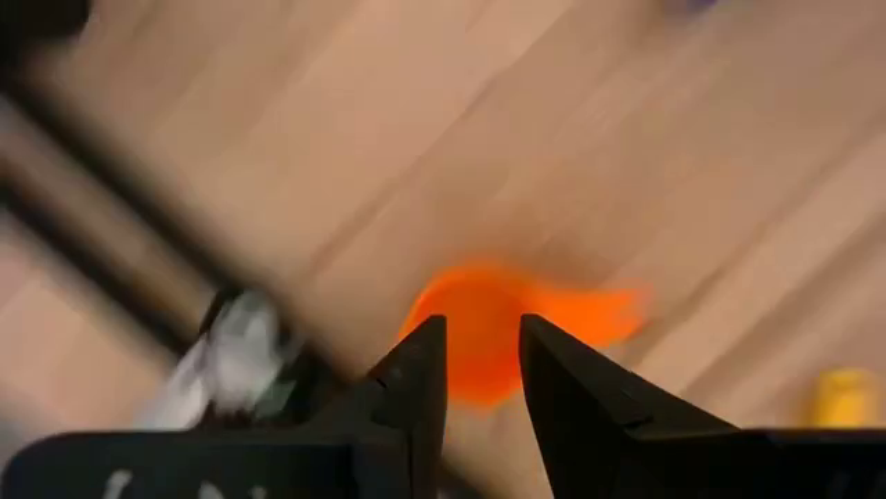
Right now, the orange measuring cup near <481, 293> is 7.5 inches from the gripper tips.
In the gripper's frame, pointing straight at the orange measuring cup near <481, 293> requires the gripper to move down.
